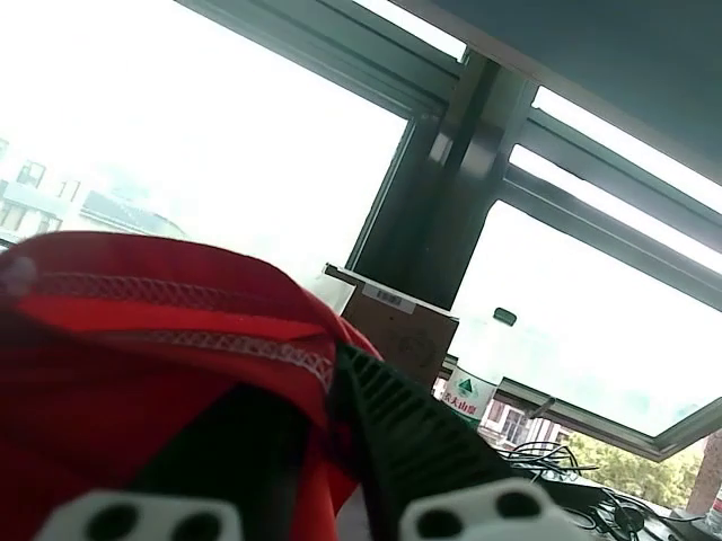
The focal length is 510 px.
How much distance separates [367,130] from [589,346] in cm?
51.6

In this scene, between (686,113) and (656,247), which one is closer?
(686,113)

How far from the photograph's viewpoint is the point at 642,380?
0.885 m

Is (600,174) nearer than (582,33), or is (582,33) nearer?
(582,33)

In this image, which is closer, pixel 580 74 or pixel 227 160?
pixel 580 74

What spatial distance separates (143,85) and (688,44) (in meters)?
0.644

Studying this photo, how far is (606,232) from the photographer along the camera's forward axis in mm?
792

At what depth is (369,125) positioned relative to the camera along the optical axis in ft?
2.432

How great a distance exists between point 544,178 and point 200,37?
531mm

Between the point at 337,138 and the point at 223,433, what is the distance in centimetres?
68.5

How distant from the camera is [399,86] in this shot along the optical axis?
0.726 m

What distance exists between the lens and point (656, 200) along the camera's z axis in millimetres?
772

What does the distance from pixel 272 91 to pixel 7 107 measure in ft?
1.166

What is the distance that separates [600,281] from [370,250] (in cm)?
38.9

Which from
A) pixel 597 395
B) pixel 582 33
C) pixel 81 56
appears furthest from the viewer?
pixel 597 395

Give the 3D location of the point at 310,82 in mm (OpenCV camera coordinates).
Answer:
(-86, -266, 721)

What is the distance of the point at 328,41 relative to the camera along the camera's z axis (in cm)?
70.3

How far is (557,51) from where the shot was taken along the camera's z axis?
0.435 m

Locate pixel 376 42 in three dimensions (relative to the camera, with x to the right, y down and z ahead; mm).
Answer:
(6, -318, 709)

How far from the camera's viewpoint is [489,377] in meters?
0.669

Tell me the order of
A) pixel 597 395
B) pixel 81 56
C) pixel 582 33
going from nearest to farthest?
1. pixel 582 33
2. pixel 81 56
3. pixel 597 395

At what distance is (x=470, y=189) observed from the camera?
69.8cm

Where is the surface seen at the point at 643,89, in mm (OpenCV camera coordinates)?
(237, -158, 446)
